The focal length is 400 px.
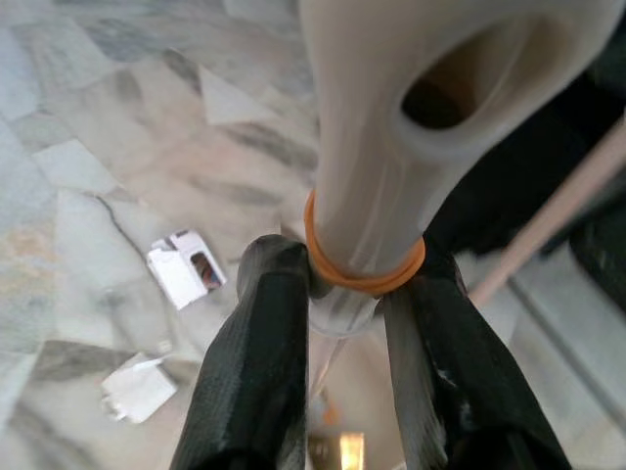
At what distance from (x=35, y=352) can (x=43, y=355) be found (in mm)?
17

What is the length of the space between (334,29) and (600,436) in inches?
45.28

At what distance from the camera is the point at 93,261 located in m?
0.828

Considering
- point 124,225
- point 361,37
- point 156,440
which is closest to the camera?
point 361,37

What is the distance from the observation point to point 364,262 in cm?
7.4

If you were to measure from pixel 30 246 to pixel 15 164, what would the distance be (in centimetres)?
22.1

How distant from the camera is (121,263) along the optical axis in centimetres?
83.7

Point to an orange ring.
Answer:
[369, 286]

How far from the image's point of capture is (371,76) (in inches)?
2.68

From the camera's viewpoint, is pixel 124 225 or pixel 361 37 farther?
pixel 124 225

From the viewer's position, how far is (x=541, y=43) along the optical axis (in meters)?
0.067

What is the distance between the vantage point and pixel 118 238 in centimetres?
86.4

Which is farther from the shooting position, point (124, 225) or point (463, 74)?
point (124, 225)

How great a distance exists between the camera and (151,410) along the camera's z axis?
0.710 metres

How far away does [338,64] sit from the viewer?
2.73 inches

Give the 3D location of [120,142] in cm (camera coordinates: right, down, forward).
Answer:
(-48.8, -23.0, 98.6)

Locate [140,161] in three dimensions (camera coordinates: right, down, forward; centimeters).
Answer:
(-43.2, -18.1, 97.1)

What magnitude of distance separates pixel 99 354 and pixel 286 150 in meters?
0.666
